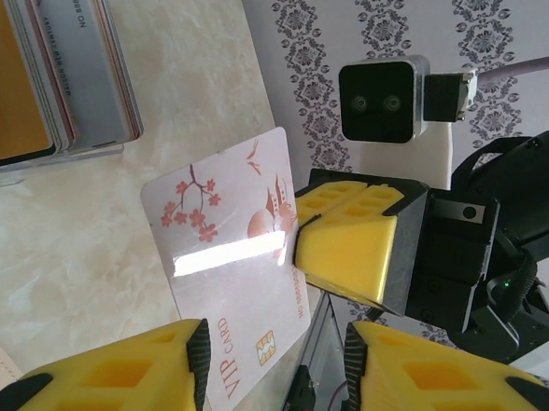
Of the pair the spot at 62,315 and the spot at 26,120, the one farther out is the spot at 62,315.
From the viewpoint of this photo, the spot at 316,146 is 67 centimeters away.
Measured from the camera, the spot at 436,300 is 18 centimeters away.
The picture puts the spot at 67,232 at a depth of 24 centimeters.
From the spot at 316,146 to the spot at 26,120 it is 54 centimeters.
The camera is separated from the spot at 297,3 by 60 centimeters.
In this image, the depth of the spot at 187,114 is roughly 39 centimeters.
